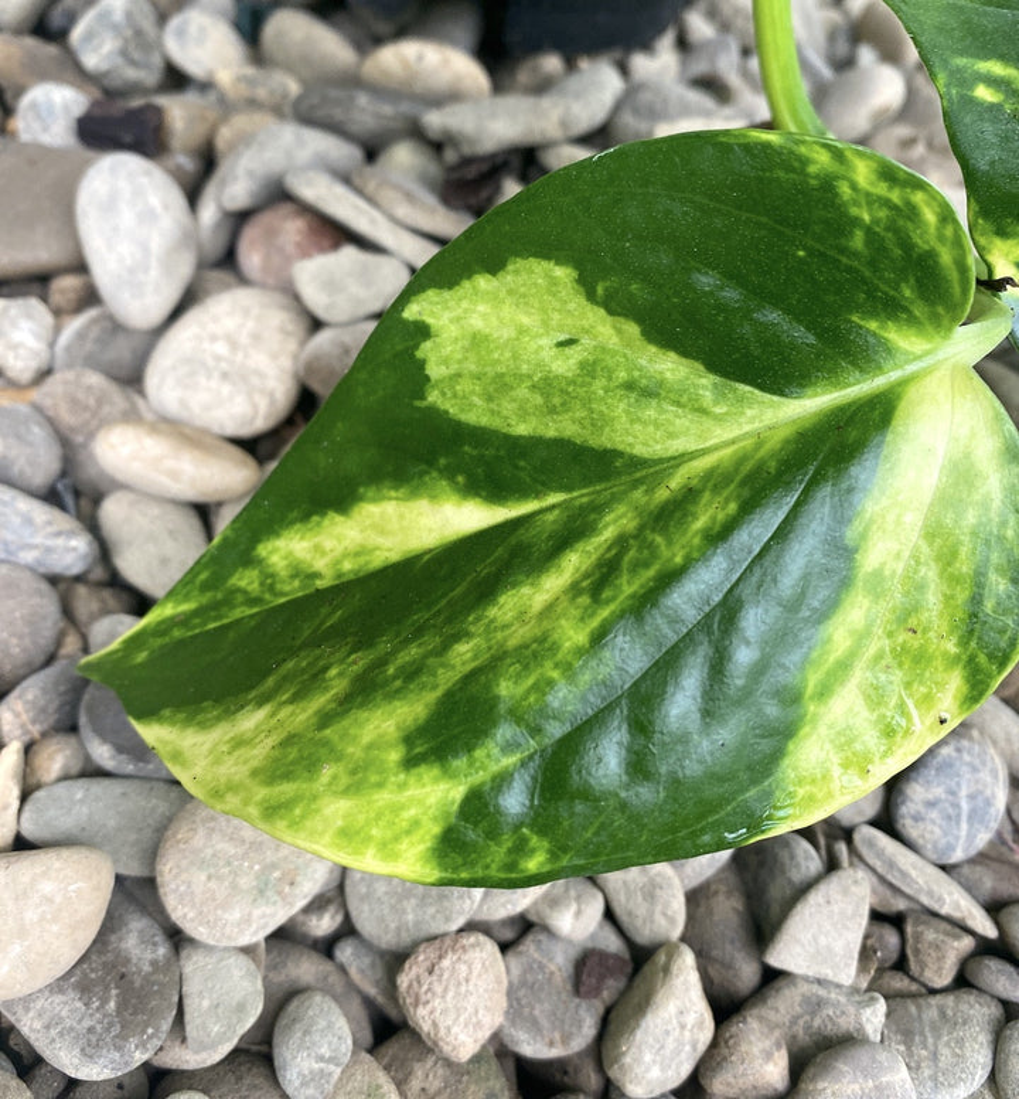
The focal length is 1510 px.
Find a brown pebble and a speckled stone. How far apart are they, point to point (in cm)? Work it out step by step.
Brown pebble: pixel (282, 242), depth: about 34.0 cm
Speckled stone: pixel (231, 877), depth: about 25.5 cm
Difference in the image plane: about 12.4 cm
Depth difference = 34.0 - 25.5 = 8.5 cm
Distance = sqrt(difference in the image plane^2 + depth difference^2) = sqrt(12.4^2 + 8.5^2) = 15.0 cm
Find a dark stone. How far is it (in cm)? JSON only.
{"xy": [122, 126], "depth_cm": 35.8}
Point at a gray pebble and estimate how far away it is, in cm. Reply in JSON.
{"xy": [528, 115], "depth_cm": 35.8}
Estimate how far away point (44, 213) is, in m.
0.337
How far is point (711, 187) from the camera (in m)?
0.230
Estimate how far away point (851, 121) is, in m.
0.386
